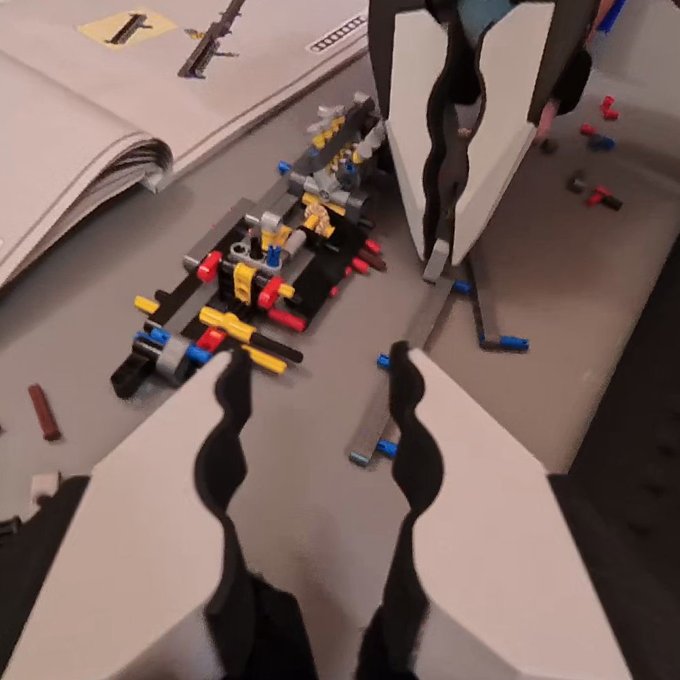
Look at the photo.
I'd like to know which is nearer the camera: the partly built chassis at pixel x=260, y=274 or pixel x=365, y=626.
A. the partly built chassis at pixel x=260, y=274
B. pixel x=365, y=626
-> B
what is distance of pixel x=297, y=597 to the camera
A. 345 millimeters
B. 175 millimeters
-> B
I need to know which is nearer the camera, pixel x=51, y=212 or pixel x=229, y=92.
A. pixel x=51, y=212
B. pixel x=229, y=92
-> A
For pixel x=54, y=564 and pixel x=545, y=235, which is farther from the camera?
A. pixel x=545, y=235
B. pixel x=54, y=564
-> A
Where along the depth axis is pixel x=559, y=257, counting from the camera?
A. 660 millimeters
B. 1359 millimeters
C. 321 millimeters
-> C
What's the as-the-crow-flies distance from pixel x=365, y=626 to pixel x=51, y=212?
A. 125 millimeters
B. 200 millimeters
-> B
